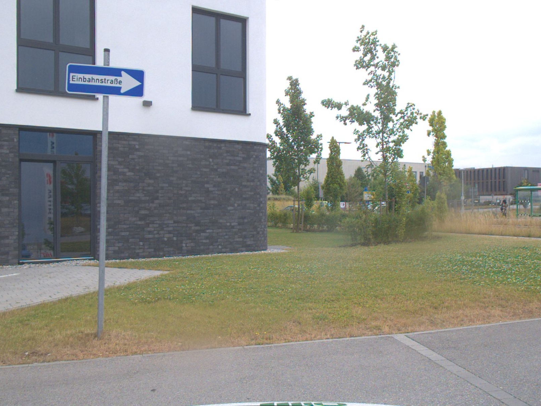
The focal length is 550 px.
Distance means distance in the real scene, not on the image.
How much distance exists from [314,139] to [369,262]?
1324 centimetres

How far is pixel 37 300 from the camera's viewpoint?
26.5ft

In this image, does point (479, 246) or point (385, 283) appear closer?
point (385, 283)

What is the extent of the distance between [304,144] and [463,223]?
8762mm

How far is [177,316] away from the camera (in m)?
7.00

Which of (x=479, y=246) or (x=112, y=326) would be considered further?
(x=479, y=246)

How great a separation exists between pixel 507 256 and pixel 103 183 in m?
9.35

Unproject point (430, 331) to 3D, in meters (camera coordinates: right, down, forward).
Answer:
(1.81, 1.38, 6.16)

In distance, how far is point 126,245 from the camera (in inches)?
517

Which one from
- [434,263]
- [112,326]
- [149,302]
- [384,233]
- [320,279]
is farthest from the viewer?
[384,233]

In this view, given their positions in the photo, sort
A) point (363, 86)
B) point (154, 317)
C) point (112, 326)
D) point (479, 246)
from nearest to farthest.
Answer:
point (112, 326) → point (154, 317) → point (479, 246) → point (363, 86)

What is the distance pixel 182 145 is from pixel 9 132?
3.97m

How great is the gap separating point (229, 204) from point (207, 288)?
5.93 meters

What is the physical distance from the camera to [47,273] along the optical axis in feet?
35.4

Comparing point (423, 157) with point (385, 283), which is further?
point (423, 157)

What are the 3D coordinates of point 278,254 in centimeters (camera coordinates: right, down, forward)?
(20, 126, 1408)

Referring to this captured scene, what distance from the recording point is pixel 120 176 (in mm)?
13053

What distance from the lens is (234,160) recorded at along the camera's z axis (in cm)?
1468

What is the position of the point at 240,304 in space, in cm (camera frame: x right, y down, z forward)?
(-42, 134, 760)

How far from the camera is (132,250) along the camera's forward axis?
520 inches

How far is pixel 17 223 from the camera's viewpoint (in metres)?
11.8

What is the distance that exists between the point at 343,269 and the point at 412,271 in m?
1.38

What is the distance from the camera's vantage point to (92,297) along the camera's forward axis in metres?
8.32
